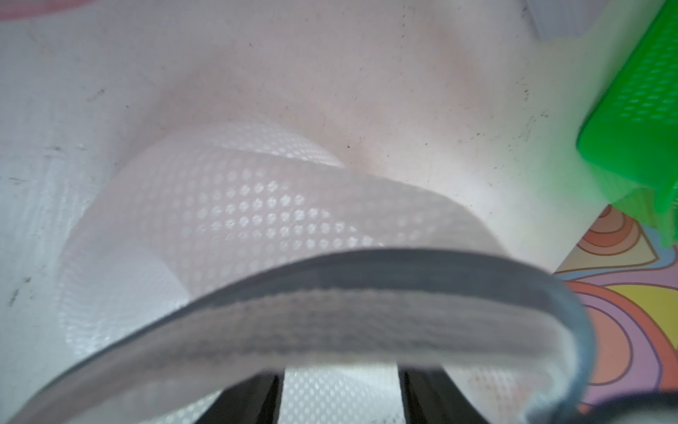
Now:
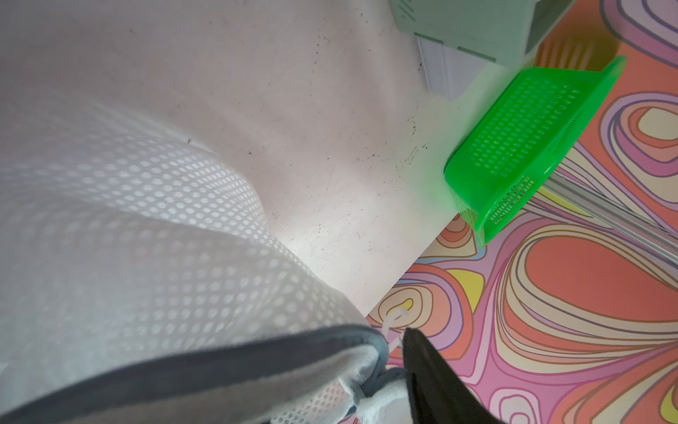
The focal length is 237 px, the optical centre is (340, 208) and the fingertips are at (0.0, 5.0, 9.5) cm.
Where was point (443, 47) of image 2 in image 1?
out of view
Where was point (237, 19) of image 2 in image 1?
[327, 9]
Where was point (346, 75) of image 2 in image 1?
[436, 42]
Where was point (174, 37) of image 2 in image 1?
[279, 40]
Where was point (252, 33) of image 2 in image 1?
[341, 20]
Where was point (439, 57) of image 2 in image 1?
out of view
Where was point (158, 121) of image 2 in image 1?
[274, 122]
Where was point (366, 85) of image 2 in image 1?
[460, 49]
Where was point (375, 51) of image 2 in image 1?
[466, 6]
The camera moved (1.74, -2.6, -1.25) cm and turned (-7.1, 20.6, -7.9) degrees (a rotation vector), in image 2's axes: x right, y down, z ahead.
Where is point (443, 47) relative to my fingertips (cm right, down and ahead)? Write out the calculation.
Match in image 1: out of view, so can't triangulate
Depth ≈ 17.3 cm
Right of the camera ≈ 7.5 cm
Down from the camera ≈ -11.0 cm
From the fingertips = (right, down, depth) - fingertips = (7.5, -11.0, 17.3) - (0.0, 5.0, 9.5) = (7.5, -16.0, 7.8) cm
Between the fingers? no
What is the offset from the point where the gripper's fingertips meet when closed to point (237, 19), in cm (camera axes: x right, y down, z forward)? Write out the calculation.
Match in image 1: (327, 9)
Lens distortion: small
With the camera's turn undone = (327, 9) rotated by (7.1, -20.6, 7.9) degrees = (265, -71)
Parallax in y = -71 - 19 = -90 px
Pixels from centre = -71 - 208 = -279 px
Depth = (focal length · move down - pixels from centre · move ahead) / parallax = (237 · (-2.6) - (-279) · (-1.25)) / (-90) = (-616.2 - 348.75) / (-90) = -964.95 / (-90) = 10.7 cm
Right of the camera ≈ -4.7 cm
Down from the camera ≈ -8.0 cm
From the fingertips = (right, down, depth) - fingertips = (-4.7, -8.0, 10.7) - (0.0, 5.0, 9.5) = (-4.7, -13.0, 1.2) cm
Between the fingers? no
